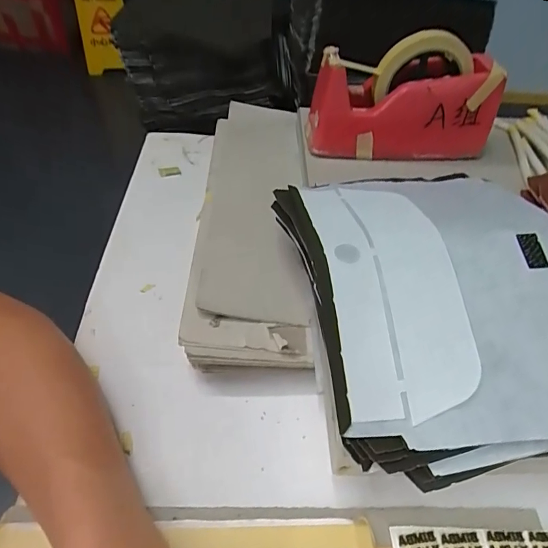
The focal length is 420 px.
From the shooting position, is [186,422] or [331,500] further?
[186,422]

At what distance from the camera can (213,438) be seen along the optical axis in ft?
1.07

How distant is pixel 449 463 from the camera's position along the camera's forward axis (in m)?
0.25

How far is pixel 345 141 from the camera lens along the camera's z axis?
18.11 inches

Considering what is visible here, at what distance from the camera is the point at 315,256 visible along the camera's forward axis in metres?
0.29

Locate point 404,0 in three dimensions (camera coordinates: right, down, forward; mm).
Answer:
(172, -360, 555)

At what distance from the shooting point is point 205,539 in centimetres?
26.9

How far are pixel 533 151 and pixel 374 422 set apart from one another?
41.9 cm

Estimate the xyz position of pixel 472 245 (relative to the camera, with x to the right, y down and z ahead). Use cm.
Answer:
(14.6, -2.1, 31.1)

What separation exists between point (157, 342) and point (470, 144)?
0.40 metres

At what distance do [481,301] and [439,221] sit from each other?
0.07m

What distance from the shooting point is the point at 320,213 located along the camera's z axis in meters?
0.34

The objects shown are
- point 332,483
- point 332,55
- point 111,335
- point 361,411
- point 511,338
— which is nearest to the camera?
point 361,411

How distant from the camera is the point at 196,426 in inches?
13.02

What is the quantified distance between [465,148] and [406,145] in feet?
0.24

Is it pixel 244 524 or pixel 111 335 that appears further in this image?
pixel 111 335

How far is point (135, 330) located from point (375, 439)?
0.772 feet

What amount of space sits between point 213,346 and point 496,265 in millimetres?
219

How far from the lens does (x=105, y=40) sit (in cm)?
169.4

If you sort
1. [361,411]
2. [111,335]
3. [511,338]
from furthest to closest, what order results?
[111,335], [511,338], [361,411]

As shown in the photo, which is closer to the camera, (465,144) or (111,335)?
(111,335)

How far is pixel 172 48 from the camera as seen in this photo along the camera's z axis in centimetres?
52.3

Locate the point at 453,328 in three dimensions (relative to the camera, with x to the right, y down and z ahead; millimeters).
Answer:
(117, 36, 275)
